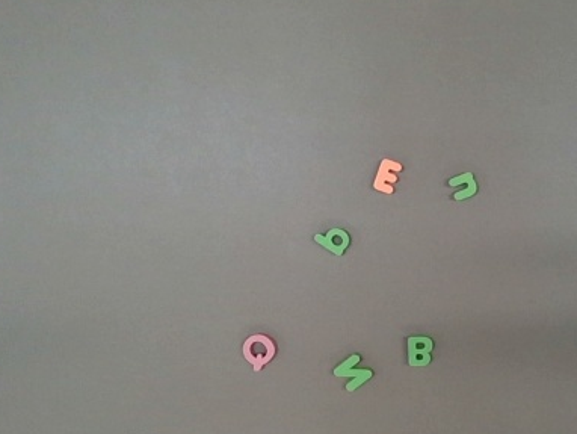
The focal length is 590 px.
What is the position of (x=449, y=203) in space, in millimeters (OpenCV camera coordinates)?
(162, -14, 575)

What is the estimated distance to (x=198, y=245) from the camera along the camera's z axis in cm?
62.1

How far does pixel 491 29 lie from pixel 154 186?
372 millimetres

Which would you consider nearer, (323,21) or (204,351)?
(323,21)

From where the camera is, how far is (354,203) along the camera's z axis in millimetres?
591

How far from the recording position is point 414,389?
0.591 meters

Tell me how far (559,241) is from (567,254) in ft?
0.052

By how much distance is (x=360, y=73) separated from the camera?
583 mm

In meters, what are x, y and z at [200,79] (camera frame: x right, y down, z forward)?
(-0.086, -0.137, 0.611)

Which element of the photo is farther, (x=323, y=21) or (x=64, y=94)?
(x=64, y=94)

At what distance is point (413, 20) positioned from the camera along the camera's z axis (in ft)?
1.877

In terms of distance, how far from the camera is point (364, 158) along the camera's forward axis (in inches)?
23.11

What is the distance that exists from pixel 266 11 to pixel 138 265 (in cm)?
28.8

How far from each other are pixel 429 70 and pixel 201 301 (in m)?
0.330

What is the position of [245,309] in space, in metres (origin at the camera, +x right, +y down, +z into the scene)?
(-0.043, 0.096, 0.616)

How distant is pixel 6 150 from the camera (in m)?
0.648

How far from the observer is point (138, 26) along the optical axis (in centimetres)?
61.8

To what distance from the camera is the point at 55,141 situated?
2.097 ft

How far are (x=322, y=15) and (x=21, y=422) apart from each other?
1.760 feet

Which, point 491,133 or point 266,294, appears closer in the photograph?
point 491,133

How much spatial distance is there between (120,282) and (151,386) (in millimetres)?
116
